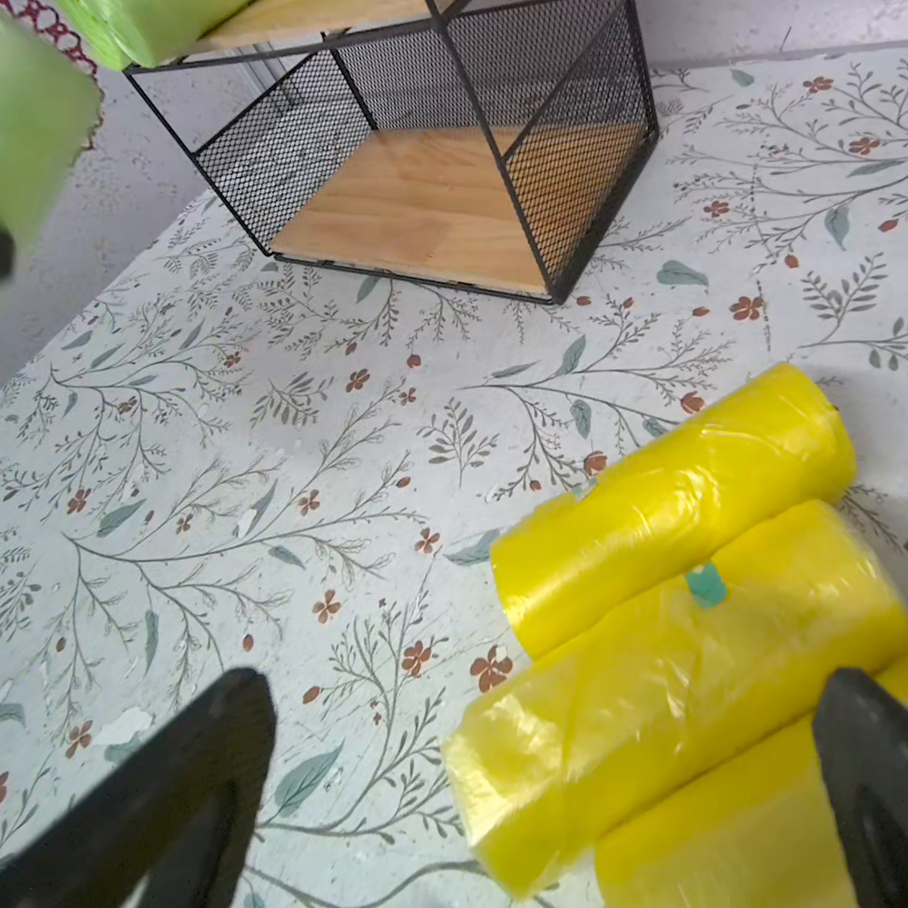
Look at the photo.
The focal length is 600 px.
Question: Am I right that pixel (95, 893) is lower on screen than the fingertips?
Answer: yes

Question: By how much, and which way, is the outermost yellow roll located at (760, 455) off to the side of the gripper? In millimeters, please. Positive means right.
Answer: +76

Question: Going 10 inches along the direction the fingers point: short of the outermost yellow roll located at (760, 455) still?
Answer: no

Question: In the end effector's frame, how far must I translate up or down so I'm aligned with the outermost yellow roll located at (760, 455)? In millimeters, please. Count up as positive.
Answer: -33

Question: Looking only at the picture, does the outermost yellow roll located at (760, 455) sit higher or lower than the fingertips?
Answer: higher

